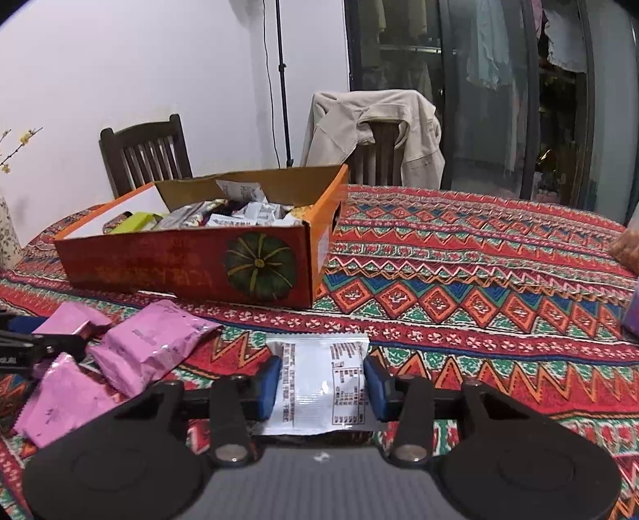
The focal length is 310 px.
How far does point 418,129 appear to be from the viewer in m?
0.996

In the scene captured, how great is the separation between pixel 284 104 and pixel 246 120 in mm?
296

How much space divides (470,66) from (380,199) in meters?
1.836

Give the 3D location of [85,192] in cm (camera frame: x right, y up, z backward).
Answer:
(-69.7, 22.1, -70.6)

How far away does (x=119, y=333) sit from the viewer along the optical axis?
7.06 inches

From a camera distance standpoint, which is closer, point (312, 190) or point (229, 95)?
point (312, 190)

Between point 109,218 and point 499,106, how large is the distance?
7.011ft

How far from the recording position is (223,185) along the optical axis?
0.371 m

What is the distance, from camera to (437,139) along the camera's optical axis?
3.268ft

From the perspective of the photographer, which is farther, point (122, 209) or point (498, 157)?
point (498, 157)

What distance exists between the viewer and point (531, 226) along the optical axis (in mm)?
356

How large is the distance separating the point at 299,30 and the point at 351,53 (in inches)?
13.04

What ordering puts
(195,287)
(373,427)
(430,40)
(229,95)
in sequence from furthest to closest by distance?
(430,40) > (229,95) > (195,287) > (373,427)

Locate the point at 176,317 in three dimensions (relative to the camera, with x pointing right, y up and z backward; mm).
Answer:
(-101, -39, -196)

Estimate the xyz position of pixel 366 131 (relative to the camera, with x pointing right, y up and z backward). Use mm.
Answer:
(173, 486, -1068)

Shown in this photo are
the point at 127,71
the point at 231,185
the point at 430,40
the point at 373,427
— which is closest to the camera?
the point at 373,427

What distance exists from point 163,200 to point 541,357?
53.1 cm

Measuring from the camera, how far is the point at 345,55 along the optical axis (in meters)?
1.486

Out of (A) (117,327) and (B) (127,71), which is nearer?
(A) (117,327)

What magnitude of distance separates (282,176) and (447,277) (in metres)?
0.252

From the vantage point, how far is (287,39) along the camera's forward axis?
1.443m

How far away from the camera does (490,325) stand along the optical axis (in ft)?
0.633

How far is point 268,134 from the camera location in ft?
5.834
